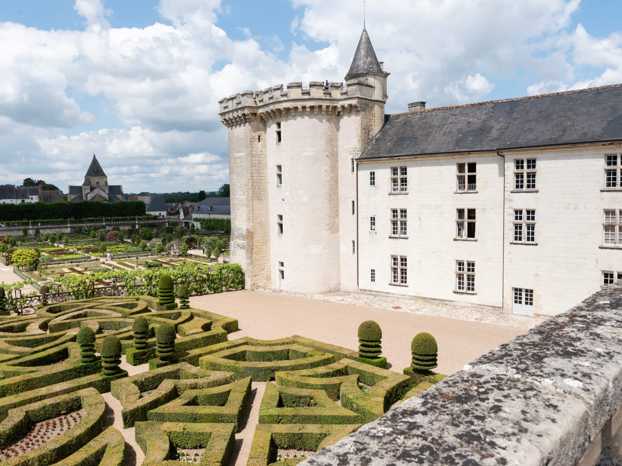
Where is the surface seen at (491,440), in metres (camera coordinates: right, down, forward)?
(0.85, 0.98, 2.15)

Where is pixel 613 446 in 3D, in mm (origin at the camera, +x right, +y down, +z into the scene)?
(1803, 1273, 2742)

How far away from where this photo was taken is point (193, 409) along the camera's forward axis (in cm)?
1224

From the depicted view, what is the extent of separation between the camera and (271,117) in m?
31.3

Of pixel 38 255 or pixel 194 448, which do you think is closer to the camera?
pixel 194 448

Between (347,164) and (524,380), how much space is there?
28153 millimetres

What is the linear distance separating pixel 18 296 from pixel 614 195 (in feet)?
117

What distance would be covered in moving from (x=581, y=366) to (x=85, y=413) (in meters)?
14.0

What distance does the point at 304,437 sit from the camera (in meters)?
11.1

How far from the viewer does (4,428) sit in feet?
37.5

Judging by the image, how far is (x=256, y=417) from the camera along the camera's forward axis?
1307cm

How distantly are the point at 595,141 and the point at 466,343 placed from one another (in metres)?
11.1

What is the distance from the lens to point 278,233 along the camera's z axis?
31777mm

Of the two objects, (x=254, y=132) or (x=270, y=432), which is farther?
(x=254, y=132)

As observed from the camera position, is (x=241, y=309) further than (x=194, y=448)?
Yes

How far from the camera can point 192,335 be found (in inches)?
753

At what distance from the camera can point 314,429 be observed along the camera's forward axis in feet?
36.8

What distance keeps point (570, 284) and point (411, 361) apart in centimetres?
1063

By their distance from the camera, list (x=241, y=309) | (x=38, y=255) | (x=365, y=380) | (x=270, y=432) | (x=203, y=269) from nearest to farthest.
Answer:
(x=270, y=432)
(x=365, y=380)
(x=241, y=309)
(x=203, y=269)
(x=38, y=255)

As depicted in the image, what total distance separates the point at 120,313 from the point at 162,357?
8.20 meters

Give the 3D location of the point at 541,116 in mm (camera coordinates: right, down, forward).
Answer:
(12352, -6272, 24649)

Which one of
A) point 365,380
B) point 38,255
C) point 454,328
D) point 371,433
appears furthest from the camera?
point 38,255

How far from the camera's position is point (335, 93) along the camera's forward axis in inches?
1169
